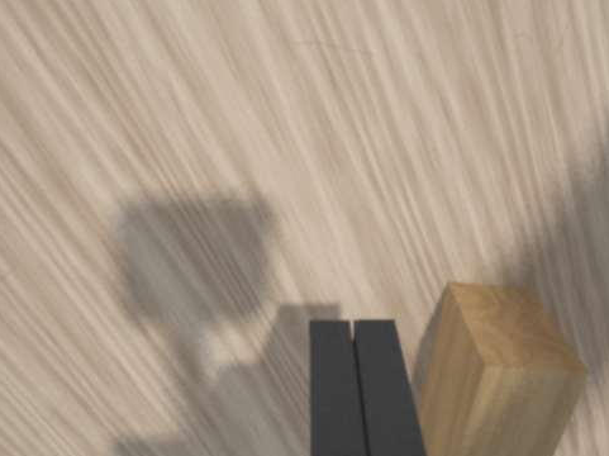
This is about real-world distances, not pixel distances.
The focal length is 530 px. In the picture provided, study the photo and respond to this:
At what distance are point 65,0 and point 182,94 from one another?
1.54 inches

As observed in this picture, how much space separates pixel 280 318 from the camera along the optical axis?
19.4cm

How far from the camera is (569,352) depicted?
0.158 meters

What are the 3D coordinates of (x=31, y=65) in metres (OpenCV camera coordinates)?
(-0.079, -0.047, 0.151)

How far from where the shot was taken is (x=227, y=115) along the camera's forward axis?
0.521 ft

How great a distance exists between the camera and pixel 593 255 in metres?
0.182

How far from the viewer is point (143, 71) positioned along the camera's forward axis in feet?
0.500

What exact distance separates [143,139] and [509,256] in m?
0.127

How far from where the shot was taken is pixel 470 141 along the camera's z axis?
0.163m

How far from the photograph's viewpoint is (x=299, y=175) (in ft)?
0.551

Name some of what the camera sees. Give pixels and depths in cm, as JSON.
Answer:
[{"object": "block", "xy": [498, 386], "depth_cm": 15.3}]

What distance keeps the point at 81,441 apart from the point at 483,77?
0.210 meters

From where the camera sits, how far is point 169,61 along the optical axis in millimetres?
151

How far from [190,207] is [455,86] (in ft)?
0.297

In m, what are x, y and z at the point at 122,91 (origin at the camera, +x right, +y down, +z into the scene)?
(-0.054, -0.040, 0.155)
